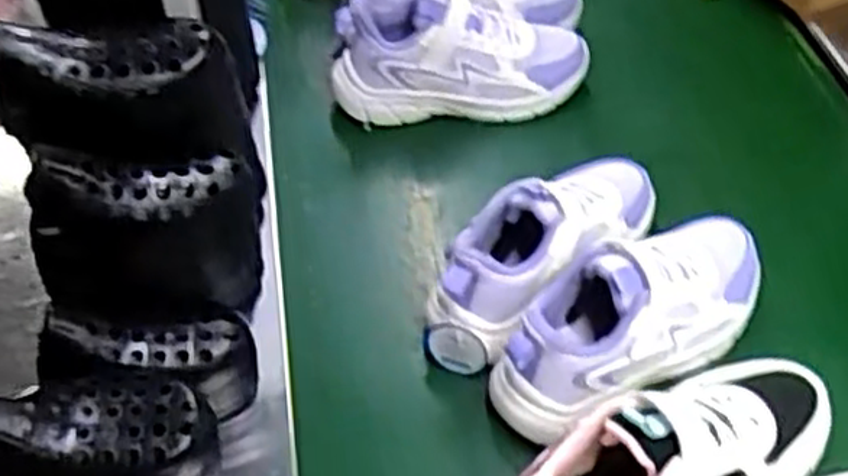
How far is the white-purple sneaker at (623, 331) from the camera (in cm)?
70.0
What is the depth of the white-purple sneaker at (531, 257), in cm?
75.8
